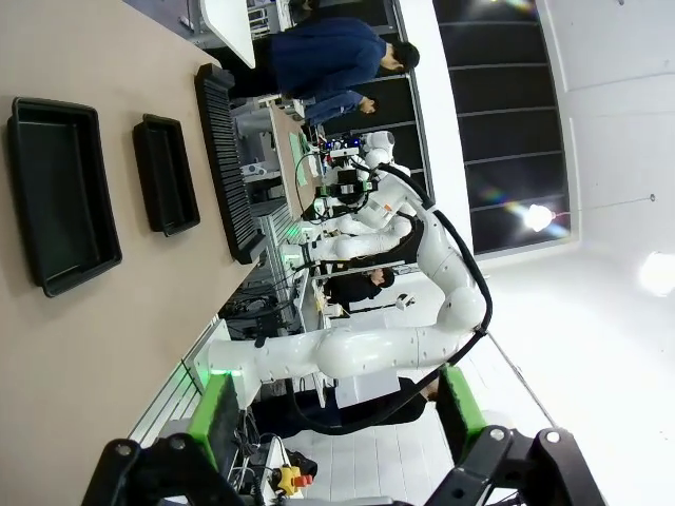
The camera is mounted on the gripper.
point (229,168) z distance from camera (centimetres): 87.9
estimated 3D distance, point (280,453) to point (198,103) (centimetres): 111.7
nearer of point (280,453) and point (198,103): point (198,103)
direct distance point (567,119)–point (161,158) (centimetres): 580.4
